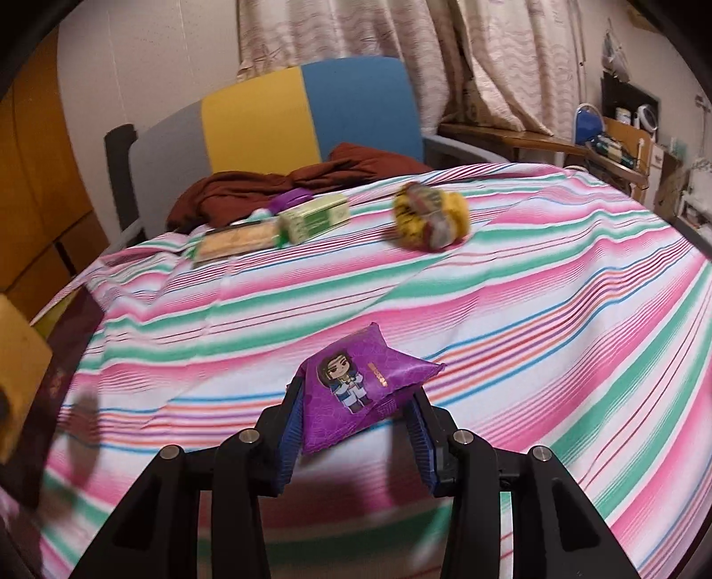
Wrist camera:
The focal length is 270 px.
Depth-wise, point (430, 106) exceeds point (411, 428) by 76.4 centimetres.
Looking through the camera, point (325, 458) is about 10.8 centimetres away.
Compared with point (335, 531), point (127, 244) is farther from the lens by 64.7 centimetres.
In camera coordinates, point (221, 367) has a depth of 15.8 centimetres.
